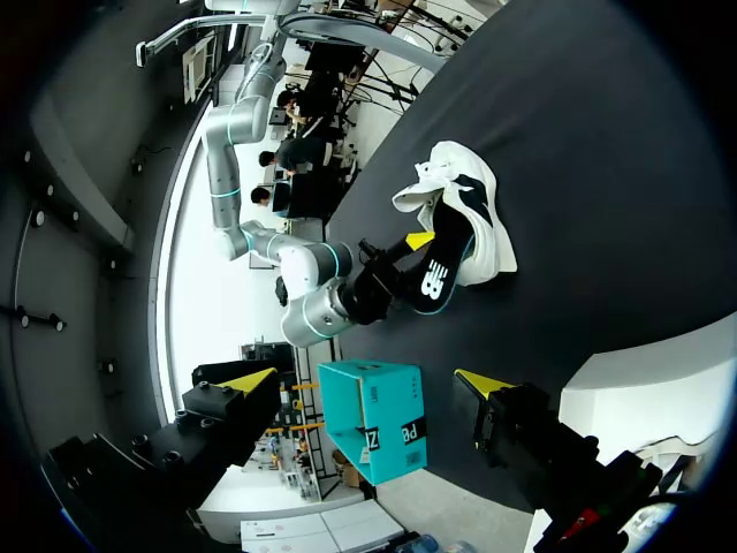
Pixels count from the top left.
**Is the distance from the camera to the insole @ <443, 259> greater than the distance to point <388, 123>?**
No.

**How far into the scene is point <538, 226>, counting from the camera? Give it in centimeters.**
29

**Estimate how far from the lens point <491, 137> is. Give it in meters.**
0.34

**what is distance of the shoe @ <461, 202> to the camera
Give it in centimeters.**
32

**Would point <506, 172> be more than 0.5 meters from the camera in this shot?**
No.

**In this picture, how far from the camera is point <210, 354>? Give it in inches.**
104

